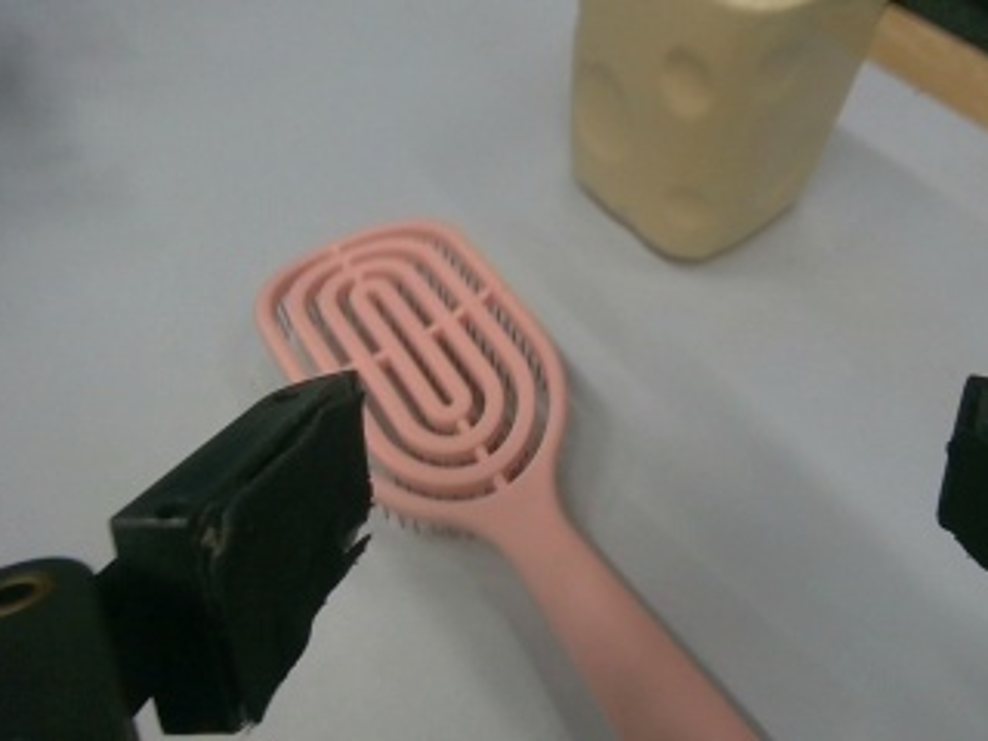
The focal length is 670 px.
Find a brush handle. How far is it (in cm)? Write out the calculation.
Pixel: (662, 702)
Endpoints: (582, 671), (649, 612)
Span in the image = √((649 - 582)² + (671 - 612)²) = 89 px
Actual span ≈ 2.3 cm
Depth = focal length × actual span / span in the image = 670 × 2.3 / 89 = 17.3 cm
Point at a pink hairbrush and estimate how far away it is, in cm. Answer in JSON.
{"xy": [393, 307], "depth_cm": 21.6}
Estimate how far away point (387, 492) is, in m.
0.191
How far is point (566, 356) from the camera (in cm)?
24.7
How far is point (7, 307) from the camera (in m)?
0.245
